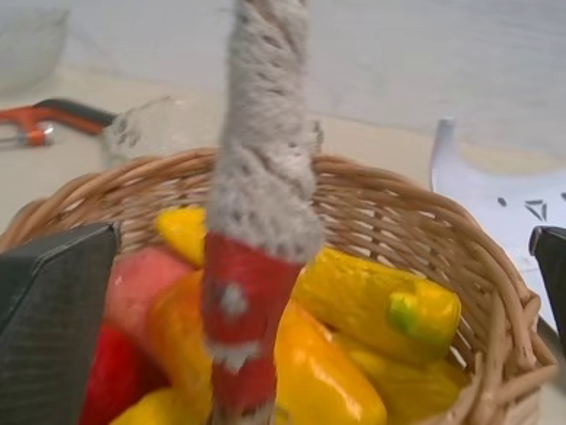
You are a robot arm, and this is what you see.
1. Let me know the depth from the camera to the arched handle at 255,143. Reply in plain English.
0.093 m, roughly.
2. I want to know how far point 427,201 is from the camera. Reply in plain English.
That's 0.260 m.
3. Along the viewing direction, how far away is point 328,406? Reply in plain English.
Approximately 0.195 m.
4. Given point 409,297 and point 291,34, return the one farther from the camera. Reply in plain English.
That would be point 409,297.
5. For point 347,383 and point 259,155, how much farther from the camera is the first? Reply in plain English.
About 0.111 m further away.
